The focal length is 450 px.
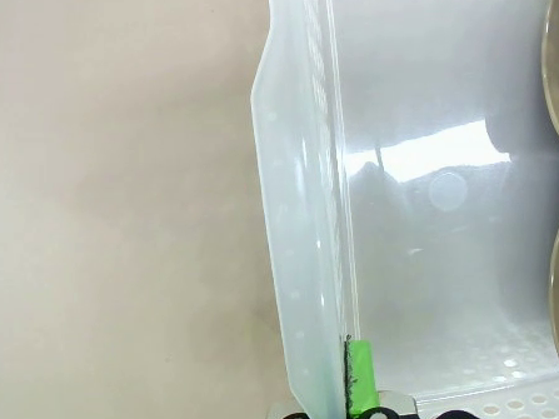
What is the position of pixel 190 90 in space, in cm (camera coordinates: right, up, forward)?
(-3.6, 4.7, 17.3)

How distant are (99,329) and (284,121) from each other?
0.519 ft

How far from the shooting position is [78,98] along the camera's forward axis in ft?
0.586

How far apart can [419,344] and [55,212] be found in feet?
0.571

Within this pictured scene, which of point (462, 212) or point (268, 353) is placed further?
point (268, 353)

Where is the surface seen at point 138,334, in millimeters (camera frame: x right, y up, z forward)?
(-67, -57, 200)

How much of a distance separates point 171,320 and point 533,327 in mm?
165

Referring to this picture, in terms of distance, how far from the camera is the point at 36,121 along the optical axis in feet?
0.600

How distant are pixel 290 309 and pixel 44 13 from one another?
6.76 inches

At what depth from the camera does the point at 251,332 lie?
19.3 cm

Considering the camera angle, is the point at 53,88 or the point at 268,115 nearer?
the point at 268,115

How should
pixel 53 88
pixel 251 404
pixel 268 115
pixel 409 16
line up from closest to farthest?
pixel 268 115 → pixel 409 16 → pixel 53 88 → pixel 251 404

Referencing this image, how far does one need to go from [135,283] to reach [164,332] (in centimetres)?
2.6

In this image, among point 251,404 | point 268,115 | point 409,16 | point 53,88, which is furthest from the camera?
point 251,404

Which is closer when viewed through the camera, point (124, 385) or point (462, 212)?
point (462, 212)

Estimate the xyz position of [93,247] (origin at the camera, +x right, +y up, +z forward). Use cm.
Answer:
(-8.4, -1.6, 19.3)

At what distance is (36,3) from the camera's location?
17.1 centimetres

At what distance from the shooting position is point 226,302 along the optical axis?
0.191 metres

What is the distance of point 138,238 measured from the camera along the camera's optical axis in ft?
0.620

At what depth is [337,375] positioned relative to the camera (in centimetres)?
10.7

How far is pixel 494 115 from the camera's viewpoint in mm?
161

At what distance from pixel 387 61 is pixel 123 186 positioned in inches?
4.65

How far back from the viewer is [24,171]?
18.9 cm
